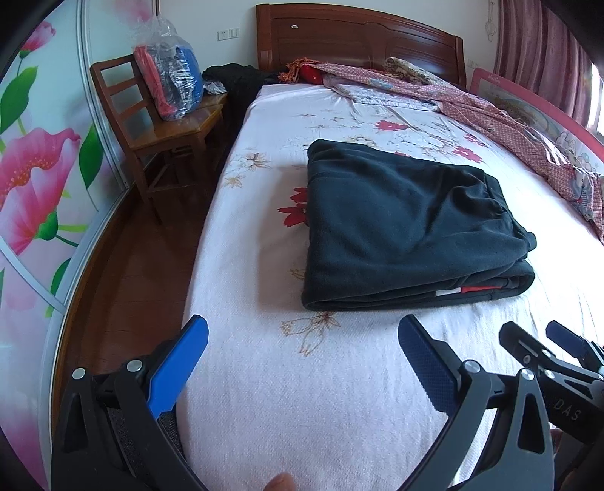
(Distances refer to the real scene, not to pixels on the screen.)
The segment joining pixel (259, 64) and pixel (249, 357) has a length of 69.4 in.
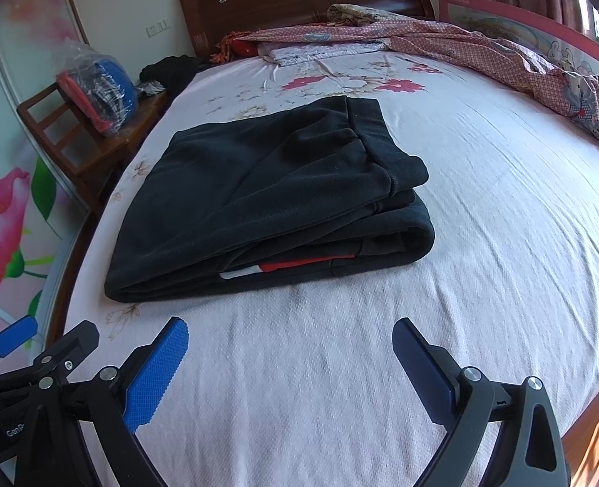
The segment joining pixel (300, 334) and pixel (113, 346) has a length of 7.0 in.
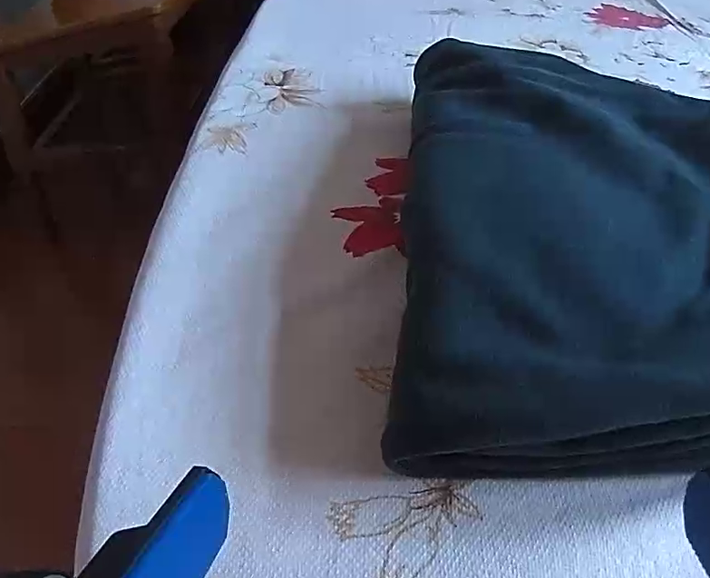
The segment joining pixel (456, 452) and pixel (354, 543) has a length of 1.8 in.
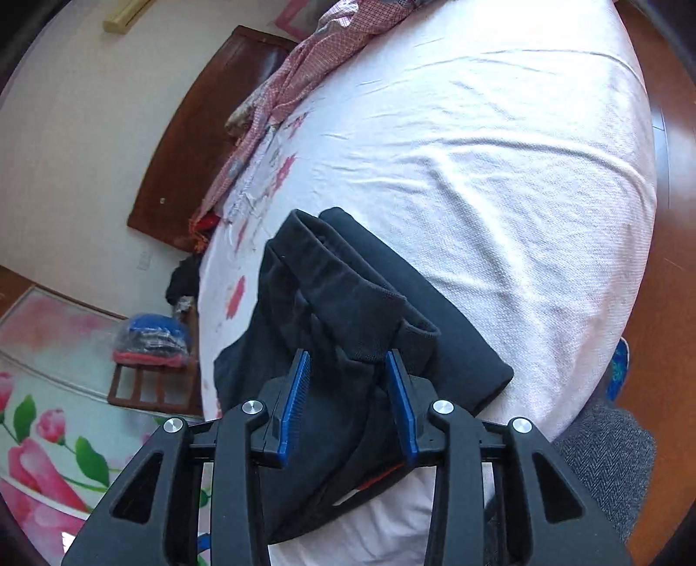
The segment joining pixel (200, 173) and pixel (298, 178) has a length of 61.7 in.
